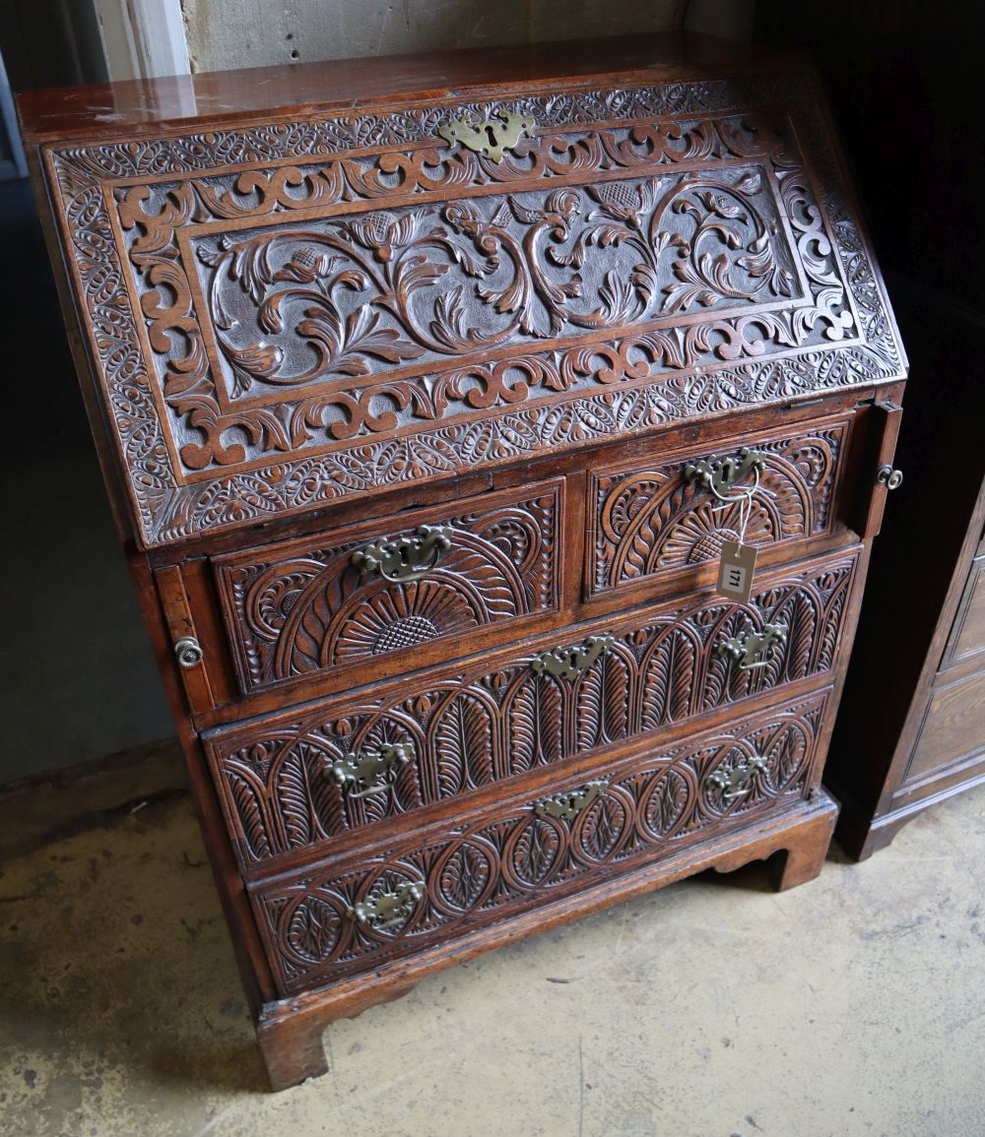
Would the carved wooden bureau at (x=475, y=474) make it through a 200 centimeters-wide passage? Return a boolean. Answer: True
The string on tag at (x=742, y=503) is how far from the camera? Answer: 171 centimeters
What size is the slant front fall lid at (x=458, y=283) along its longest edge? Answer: 83 centimeters
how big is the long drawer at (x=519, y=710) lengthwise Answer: 78 centimeters
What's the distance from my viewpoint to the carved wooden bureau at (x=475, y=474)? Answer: 155 centimeters
